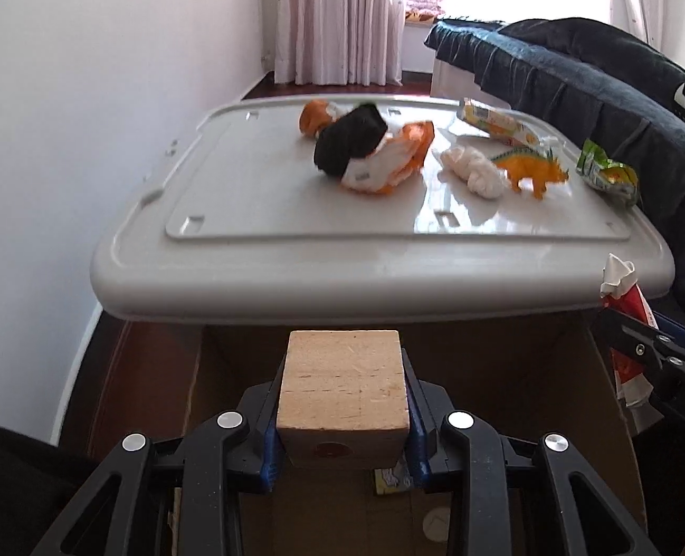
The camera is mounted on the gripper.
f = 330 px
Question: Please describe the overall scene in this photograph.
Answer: A black gripper holds a light wooden block above an open cardboard box in an indoor room. Beyond it is a pale plastic surface scattered with crumpled wrappers, other crumpled items and an orange toy dinosaur. A white wall stands to the left, pale curtains hang in the background, and a piece of furniture with dark blue fabric lies to the right.

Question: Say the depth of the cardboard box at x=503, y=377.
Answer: 347 millimeters

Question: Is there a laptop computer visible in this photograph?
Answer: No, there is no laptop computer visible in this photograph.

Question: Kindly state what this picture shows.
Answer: The picture shows a gripper holding a wooden block over a cardboard box, in front of a pale plastic surface strewn with crumpled items and a toy dinosaur.

